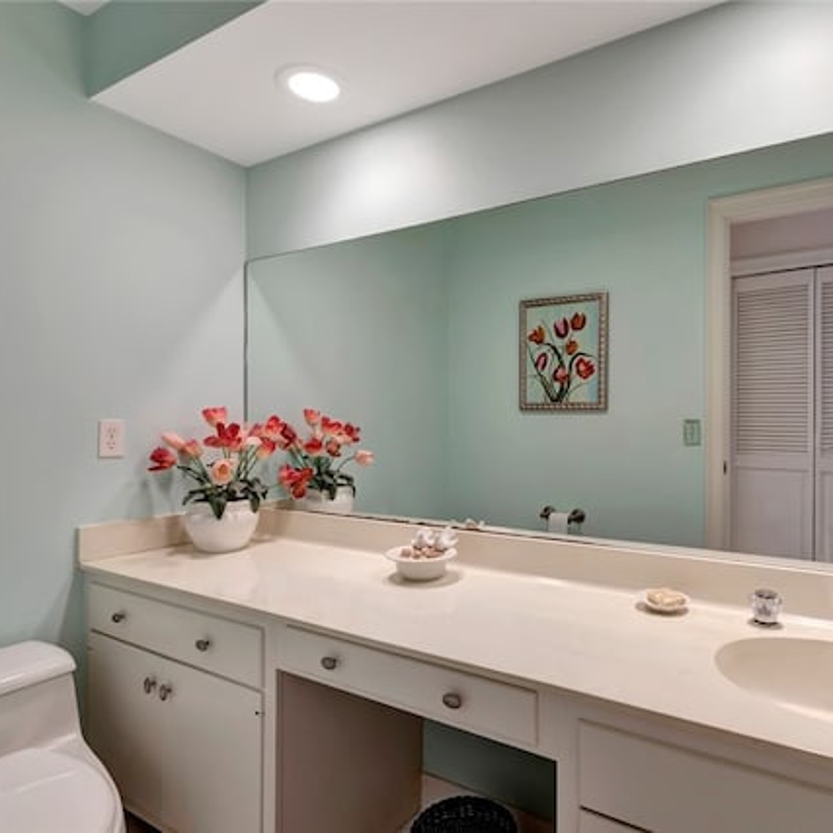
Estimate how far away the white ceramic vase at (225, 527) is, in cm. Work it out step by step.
Opposite edges: (180, 521), (259, 517)
Physical size ≈ 24.4 cm
Size in pixels = sqrt((259 - 180)^2 + (521 - 517)^2) = 79 px
Focal length ≈ 570 px
Distance = focal length * physical size / size in pixels = 570 * 24.4 / 79 = 176.1 cm
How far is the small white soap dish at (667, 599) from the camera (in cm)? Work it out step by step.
Opposite edges: (641, 597), (689, 604)
Physical size ≈ 10.5 cm
Size in pixels = sqrt((689 - 641)^2 + (604 - 597)^2) = 49 px
Distance = focal length * physical size / size in pixels = 570 * 10.5 / 49 = 122.1 cm
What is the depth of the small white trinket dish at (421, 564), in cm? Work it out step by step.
Opposite edges: (387, 554), (455, 555)
Physical size ≈ 17.5 cm
Size in pixels = sqrt((455 - 387)^2 + (555 - 554)^2) = 68 px
Distance = focal length * physical size / size in pixels = 570 * 17.5 / 68 = 146.7 cm
